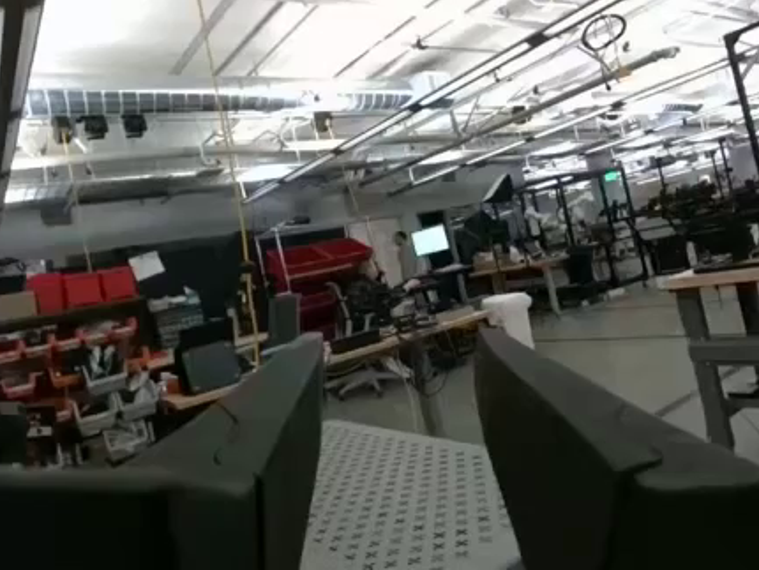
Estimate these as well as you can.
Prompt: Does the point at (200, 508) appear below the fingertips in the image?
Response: Yes.

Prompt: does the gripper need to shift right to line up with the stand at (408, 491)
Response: Yes.

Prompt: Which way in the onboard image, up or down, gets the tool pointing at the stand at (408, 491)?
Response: Down.

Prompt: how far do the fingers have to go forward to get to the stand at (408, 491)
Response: 18.1 cm.

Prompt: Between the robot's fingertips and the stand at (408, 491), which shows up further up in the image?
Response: The robot's fingertips.

